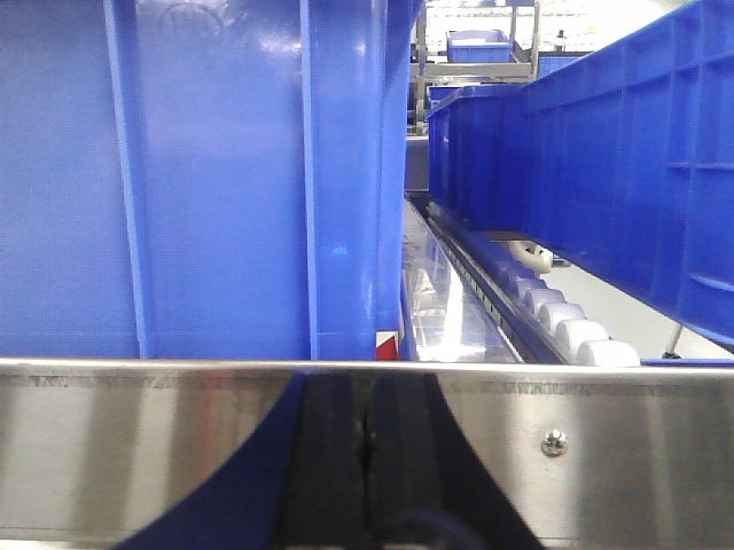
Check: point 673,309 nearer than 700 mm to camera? Yes.
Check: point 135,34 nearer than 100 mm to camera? No.
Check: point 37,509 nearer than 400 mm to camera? Yes.
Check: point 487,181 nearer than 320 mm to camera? No.
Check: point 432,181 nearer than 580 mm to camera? No.
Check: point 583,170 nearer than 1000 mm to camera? Yes.
